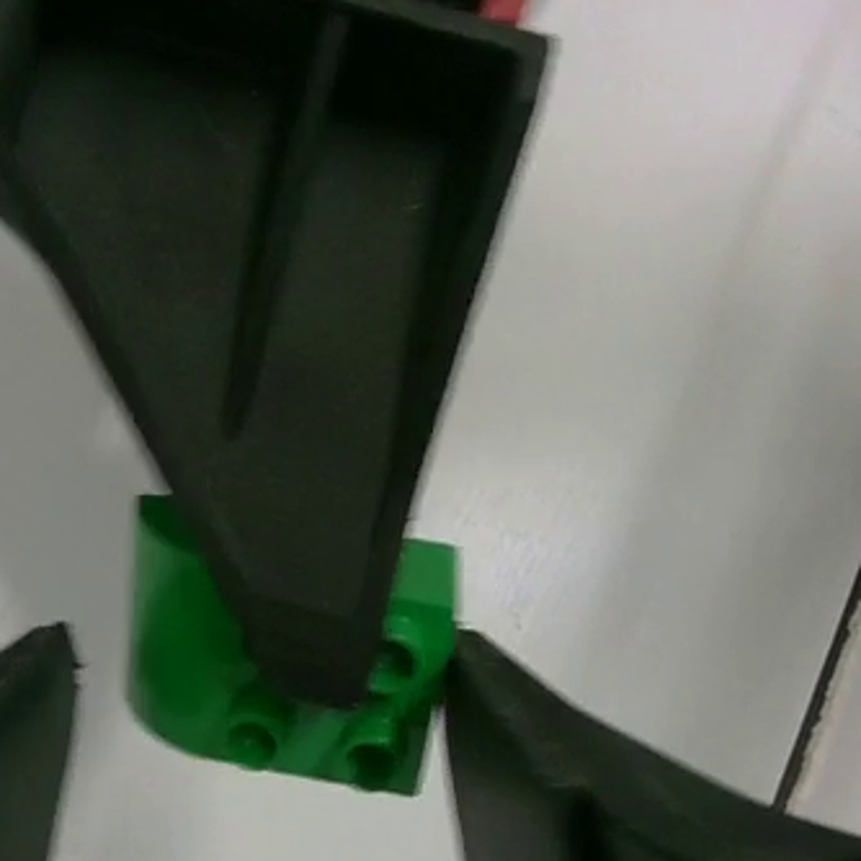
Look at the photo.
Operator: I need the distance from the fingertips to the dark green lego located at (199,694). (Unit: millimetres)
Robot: 13 millimetres
